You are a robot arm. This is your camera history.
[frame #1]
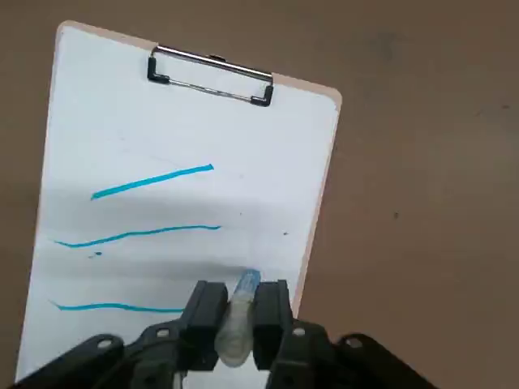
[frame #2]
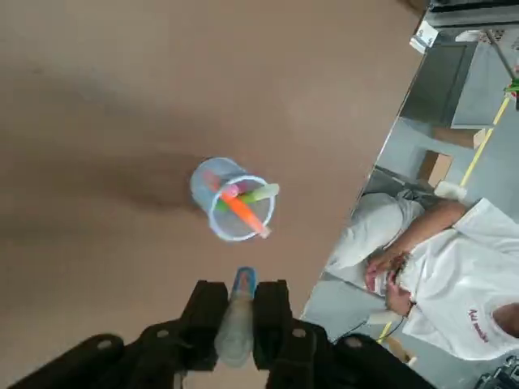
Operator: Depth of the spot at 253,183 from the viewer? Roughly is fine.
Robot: 16 in
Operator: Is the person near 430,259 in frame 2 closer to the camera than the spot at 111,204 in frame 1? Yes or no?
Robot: No
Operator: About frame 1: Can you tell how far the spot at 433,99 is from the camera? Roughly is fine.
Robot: 12 in
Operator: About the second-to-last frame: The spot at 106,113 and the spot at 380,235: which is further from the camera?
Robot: The spot at 380,235
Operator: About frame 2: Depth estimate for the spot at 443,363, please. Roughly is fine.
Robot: 118 in
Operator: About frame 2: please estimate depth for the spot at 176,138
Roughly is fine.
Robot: 16 in
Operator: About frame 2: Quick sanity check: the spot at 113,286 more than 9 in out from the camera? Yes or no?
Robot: Yes
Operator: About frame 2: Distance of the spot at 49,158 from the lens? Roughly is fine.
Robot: 14 in
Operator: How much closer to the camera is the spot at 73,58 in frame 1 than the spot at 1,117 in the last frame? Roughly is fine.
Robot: 4 in
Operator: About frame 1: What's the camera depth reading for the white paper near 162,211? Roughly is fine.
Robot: 10 in
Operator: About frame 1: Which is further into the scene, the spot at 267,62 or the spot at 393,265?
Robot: The spot at 393,265
